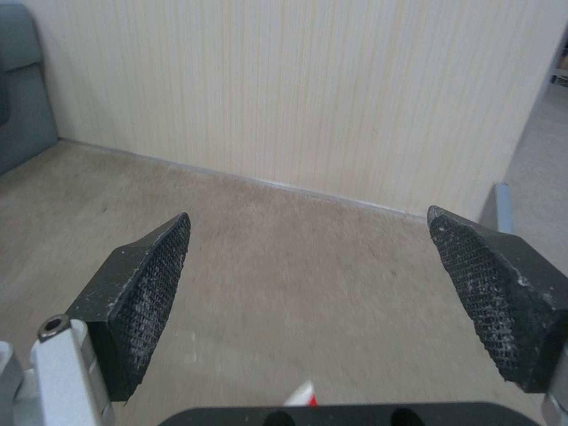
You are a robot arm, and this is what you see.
<question>Assess if the spot at (x=287, y=171) is at a larger distance from the camera than the carton at pixel (x=300, y=393).</question>
<answer>Yes.</answer>
<question>What's farther from the viewpoint: the spot at (x=402, y=174) or the spot at (x=361, y=69)?</question>
<answer>The spot at (x=402, y=174).</answer>
<question>how far away is the spot at (x=335, y=53) from the camera in this shot
Round it.</question>
<answer>60 cm.</answer>
<question>How far is the spot at (x=420, y=122) from where the picture was taken? Round it.</question>
<answer>62 cm.</answer>
<question>What's the distance to the spot at (x=469, y=149) from the camera position? Round it.</question>
<answer>62 cm.</answer>
<question>Estimate the camera's range to the spot at (x=218, y=231). Round it.</question>
<answer>62 cm.</answer>
<question>What is the distance between the carton at pixel (x=300, y=393) and the spot at (x=402, y=174), measured point to point? Round it.</question>
<answer>48 cm.</answer>
